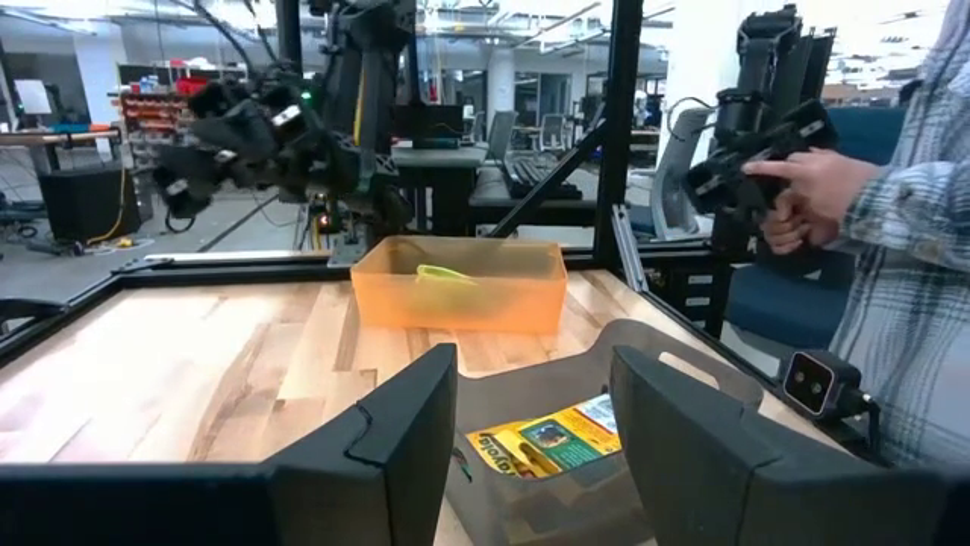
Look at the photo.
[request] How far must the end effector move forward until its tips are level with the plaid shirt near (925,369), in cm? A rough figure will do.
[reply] 20 cm along the approach axis.
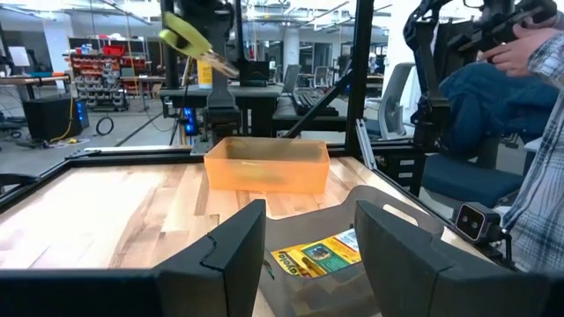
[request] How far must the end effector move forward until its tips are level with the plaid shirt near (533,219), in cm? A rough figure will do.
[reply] 21 cm along the approach axis.
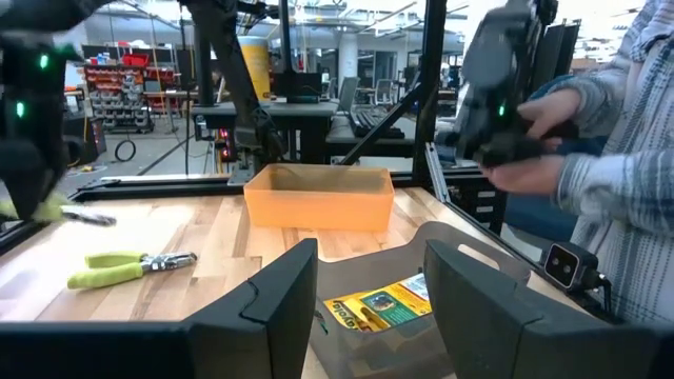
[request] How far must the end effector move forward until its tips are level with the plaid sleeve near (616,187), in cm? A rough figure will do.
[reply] 19 cm along the approach axis.
